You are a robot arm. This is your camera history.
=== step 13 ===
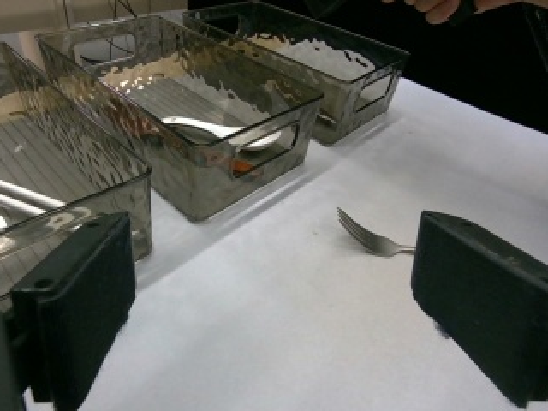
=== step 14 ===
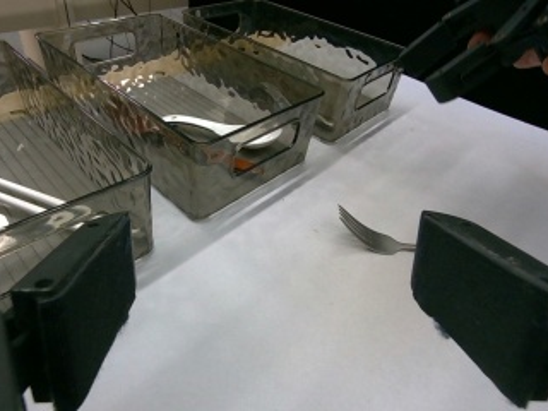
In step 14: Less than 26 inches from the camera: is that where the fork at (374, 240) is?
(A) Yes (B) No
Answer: A
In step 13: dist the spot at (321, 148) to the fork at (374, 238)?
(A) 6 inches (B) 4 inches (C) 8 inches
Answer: A
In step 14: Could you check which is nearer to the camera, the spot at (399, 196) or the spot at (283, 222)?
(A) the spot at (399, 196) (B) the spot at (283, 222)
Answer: B
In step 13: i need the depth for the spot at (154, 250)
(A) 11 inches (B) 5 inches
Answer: A
